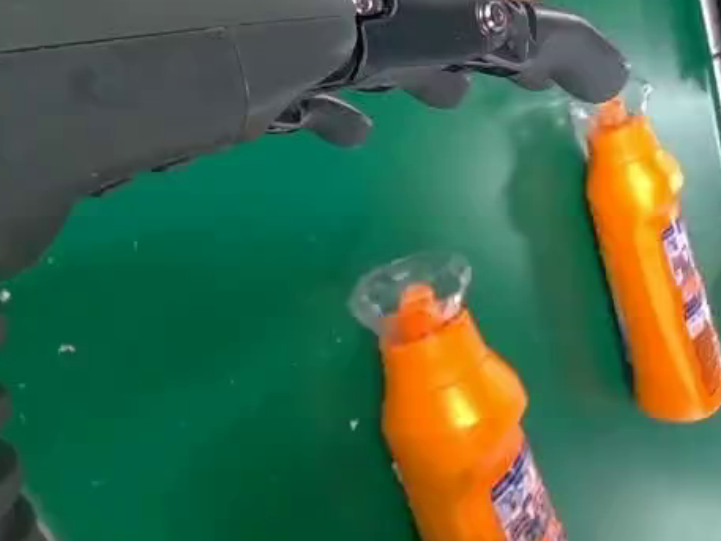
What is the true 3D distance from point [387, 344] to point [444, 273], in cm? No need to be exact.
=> 5 centimetres or so.
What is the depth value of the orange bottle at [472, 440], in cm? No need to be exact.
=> Approximately 33 centimetres.
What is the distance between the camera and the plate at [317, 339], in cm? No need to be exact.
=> No plate in view, so I can't say.
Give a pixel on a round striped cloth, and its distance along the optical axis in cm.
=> I don't see any round striped cloth in this image.
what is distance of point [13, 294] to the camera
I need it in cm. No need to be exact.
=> Close to 24 centimetres.
